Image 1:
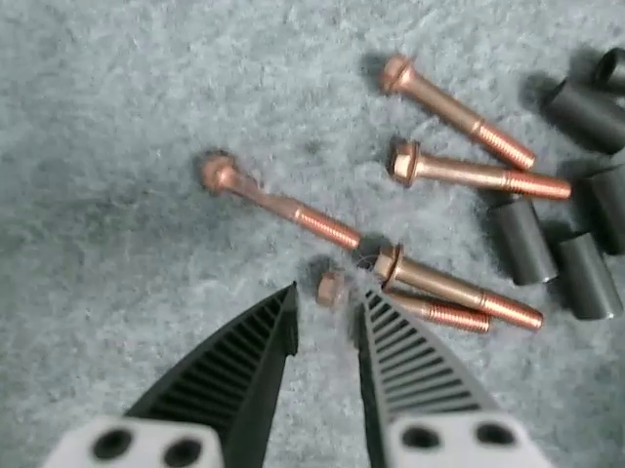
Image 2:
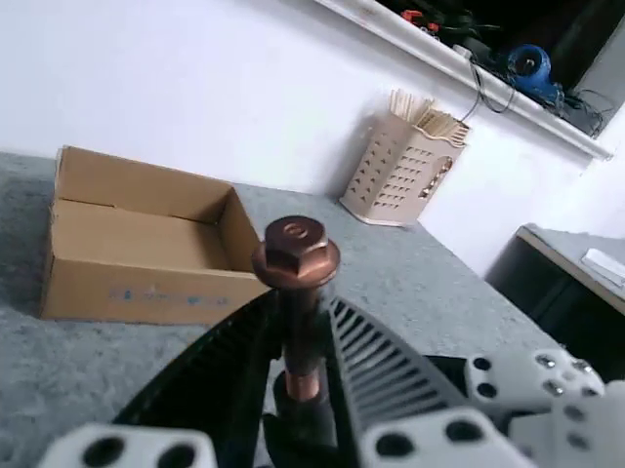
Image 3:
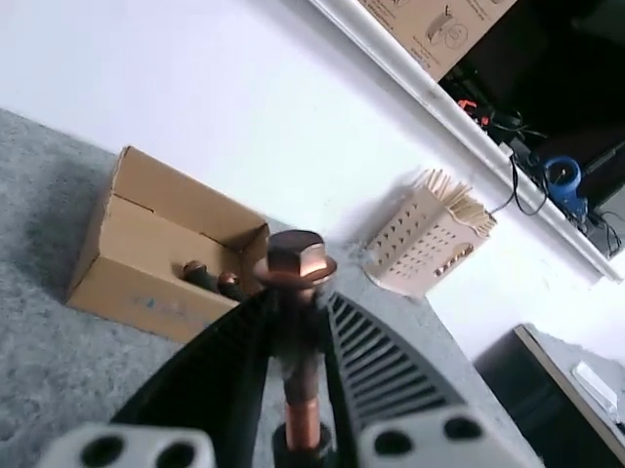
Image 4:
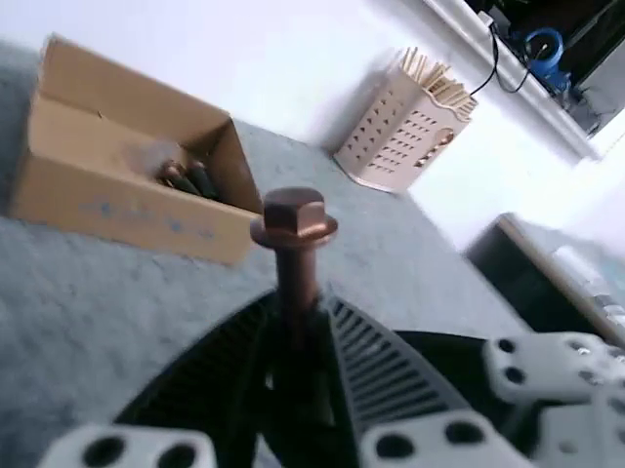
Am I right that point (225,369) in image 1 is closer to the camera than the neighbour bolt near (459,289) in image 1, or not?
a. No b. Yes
b

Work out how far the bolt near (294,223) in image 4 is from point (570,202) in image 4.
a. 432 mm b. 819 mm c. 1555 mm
c

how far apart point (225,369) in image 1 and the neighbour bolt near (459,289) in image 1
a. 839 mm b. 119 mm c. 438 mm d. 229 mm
b

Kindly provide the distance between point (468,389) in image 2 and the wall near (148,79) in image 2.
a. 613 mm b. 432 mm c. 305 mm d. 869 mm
b

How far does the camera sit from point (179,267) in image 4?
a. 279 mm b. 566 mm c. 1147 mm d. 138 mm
a

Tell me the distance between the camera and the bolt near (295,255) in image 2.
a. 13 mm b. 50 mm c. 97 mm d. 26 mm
c

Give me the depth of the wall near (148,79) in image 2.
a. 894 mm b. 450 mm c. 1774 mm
b

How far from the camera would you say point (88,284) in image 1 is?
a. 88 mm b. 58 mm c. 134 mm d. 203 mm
d

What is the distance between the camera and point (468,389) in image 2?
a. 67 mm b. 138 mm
b

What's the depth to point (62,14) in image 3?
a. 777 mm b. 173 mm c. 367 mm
c

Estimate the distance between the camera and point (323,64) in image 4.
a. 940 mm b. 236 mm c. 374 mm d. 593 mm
d

